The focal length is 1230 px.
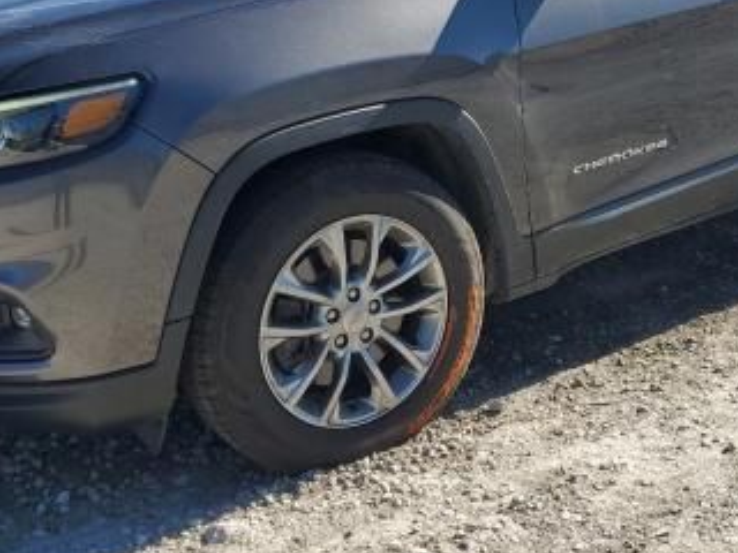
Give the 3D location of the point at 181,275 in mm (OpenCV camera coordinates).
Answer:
(-444, -5, 2951)

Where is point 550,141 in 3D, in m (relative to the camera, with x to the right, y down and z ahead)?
(0.52, -0.38, 3.47)

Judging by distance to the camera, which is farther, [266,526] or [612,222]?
[612,222]

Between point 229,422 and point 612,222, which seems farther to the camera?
point 612,222

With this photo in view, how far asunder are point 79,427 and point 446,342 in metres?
1.00

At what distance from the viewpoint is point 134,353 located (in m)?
2.96

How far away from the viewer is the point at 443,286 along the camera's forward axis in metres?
3.35

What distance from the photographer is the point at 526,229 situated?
11.5 feet

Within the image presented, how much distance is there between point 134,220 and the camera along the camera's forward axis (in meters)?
2.85

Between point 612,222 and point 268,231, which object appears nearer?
point 268,231

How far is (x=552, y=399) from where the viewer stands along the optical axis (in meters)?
3.73

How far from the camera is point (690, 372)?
12.6ft

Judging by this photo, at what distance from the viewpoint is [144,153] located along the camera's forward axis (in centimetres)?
282

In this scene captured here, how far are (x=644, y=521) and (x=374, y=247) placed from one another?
96 centimetres

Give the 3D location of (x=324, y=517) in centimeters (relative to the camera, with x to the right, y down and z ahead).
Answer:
(-11, 60, 316)

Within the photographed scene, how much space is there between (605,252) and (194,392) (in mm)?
1388

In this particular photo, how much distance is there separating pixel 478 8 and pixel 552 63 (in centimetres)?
28

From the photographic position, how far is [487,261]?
11.6 feet

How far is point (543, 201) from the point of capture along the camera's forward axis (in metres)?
3.51

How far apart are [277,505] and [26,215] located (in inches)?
39.4

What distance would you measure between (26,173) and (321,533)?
44.2 inches
